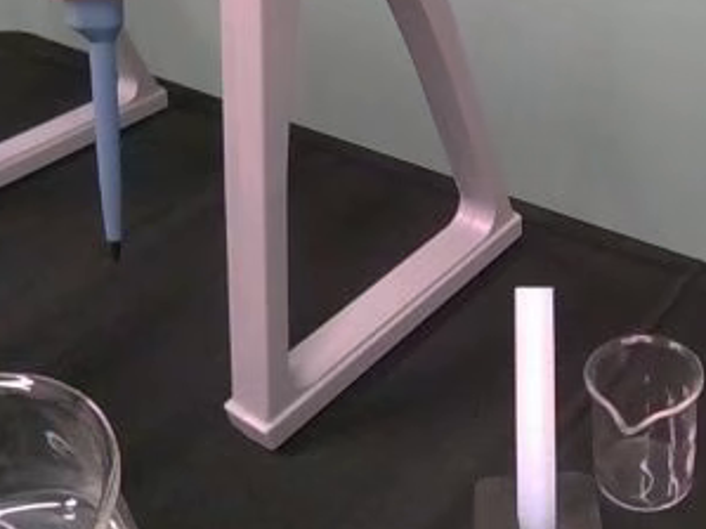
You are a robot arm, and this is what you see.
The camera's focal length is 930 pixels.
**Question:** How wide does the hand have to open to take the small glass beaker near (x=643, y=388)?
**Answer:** 0.033 metres

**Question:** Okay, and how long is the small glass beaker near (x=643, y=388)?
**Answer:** 0.061 metres

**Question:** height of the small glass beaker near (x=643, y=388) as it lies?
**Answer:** 0.050 metres

